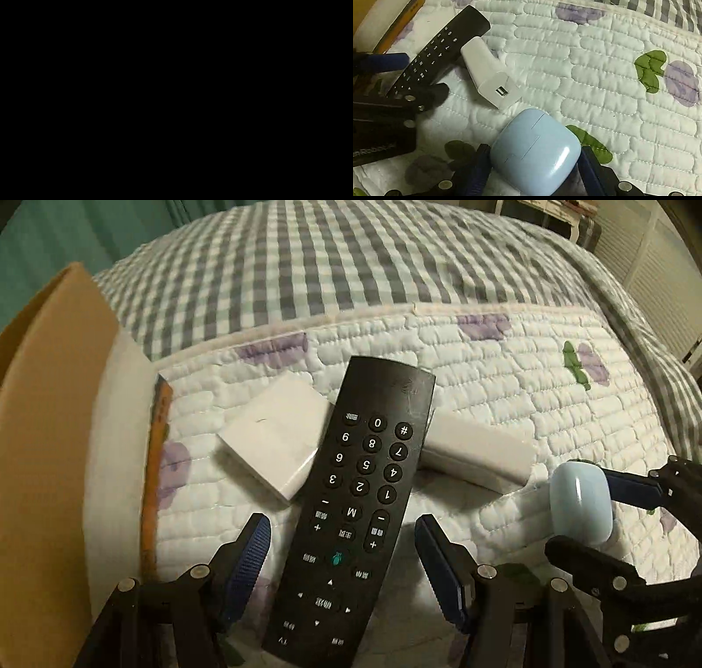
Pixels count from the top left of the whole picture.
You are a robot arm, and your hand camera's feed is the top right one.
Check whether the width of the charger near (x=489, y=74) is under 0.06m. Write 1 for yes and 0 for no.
1
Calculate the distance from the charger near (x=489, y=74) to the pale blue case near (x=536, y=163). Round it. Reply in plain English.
The distance separating the charger near (x=489, y=74) and the pale blue case near (x=536, y=163) is roughly 0.07m.
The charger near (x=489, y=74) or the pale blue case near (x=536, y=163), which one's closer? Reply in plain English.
From the camera's viewpoint, the closer of the pale blue case near (x=536, y=163) and the charger near (x=489, y=74) is the pale blue case.
